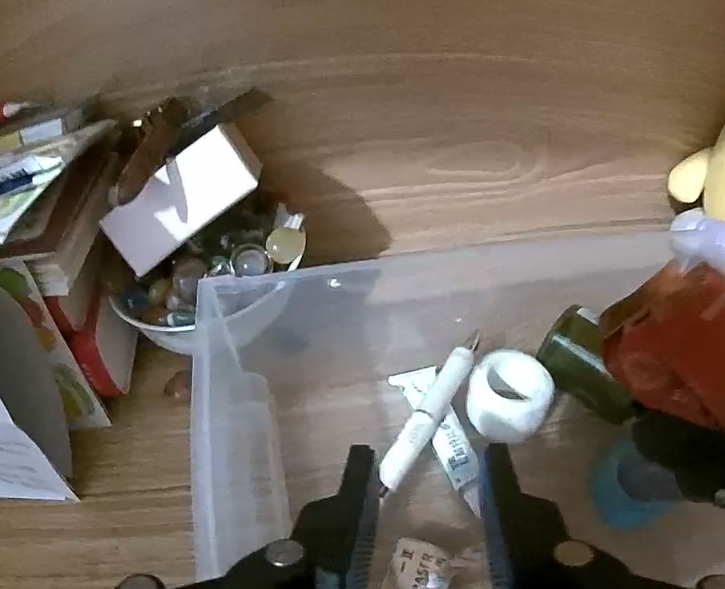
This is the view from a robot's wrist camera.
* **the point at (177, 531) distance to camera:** 191mm
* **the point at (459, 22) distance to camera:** 242mm
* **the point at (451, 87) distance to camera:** 268mm
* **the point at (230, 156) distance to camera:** 204mm
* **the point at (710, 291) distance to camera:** 137mm
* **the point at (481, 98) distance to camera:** 275mm
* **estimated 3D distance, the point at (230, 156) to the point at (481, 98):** 157mm
